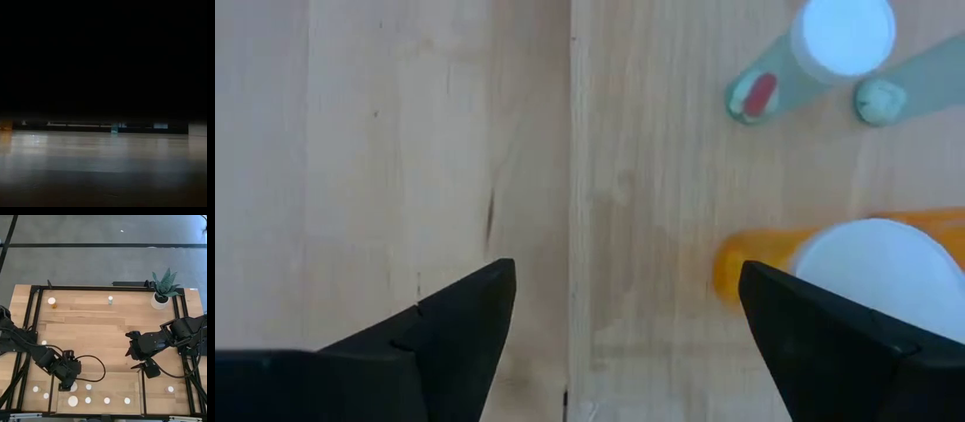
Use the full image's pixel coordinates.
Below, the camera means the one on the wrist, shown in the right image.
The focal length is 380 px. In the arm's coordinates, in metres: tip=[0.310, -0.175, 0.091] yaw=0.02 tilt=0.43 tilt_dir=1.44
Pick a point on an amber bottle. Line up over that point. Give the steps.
Amber bottle: at (871, 264)
Where the gripper would land: (608, 270)
Error right in the picture ≈ 0.060 m
Error up in the picture ≈ 0.006 m
Picture right, in the arm's axes = (cos(yaw), sin(yaw)) = (cos(0.02), sin(0.02)) = (1.000, 0.020)
Picture up, in the arm's axes = (-sin(yaw), cos(yaw)) = (-0.020, 1.000)
Move = error right · picture right + error up · picture up = 0.060 · (1.000, 0.020) + 0.006 · (-0.020, 1.000) = (0.060, 0.007) m
Goal = tip + move = (0.310, -0.175) + (0.060, 0.007) = (0.370, -0.168) m
Length of the move = √(0.060² + 0.007²) = 0.060 m
Lined up before moving (within 0.02 m)? 0.060 ≥ 0.02, so no
